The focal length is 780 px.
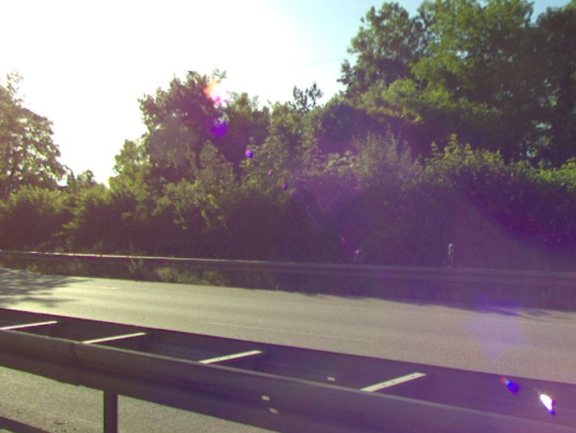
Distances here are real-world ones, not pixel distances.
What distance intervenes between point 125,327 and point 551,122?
27444mm

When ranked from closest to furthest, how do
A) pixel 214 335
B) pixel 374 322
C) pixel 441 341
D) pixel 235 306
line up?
pixel 441 341 < pixel 214 335 < pixel 374 322 < pixel 235 306

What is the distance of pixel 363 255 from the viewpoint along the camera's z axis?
73.8 ft

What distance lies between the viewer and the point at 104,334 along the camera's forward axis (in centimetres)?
1329

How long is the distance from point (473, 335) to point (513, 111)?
24.8 m

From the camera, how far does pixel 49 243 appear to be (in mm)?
38540

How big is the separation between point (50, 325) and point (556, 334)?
9207 mm

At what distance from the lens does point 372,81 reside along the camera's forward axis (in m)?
49.4

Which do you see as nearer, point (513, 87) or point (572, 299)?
point (572, 299)

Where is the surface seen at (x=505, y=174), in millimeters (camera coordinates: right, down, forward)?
(5857, -1100, 20599)

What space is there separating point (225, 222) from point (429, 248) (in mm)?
8323

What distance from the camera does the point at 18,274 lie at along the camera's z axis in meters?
32.6

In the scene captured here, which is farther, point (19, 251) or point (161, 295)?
point (19, 251)

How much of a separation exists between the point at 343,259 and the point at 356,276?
272 centimetres

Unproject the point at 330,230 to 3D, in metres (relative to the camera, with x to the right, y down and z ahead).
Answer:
(1.32, 0.40, 23.64)

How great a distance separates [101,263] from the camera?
2918 centimetres

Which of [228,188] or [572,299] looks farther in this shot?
[228,188]

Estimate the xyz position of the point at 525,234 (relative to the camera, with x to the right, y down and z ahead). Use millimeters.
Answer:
(6063, 430, 19537)

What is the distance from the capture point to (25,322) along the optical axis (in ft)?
50.6

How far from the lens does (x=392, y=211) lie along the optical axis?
901 inches

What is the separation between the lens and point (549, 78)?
3855 cm

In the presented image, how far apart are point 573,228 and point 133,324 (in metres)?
10.6

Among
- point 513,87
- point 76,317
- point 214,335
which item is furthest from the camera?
point 513,87
